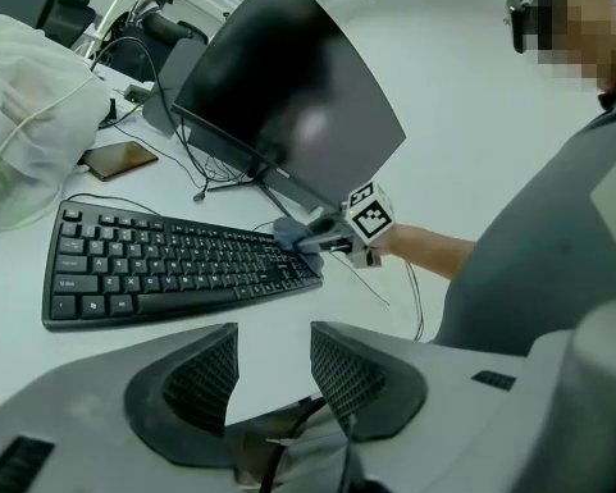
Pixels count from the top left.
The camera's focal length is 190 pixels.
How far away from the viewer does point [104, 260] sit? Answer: It's about 116 mm away.
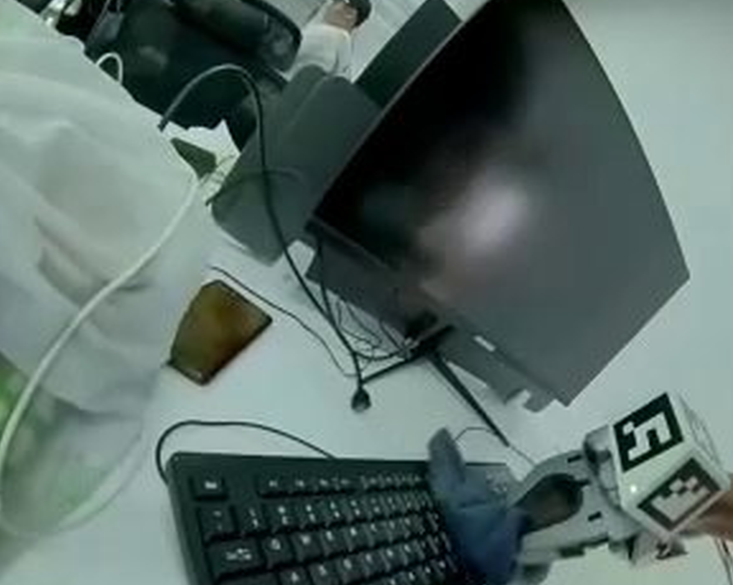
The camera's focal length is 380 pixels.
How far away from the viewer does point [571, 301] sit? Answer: It's about 550 mm away.
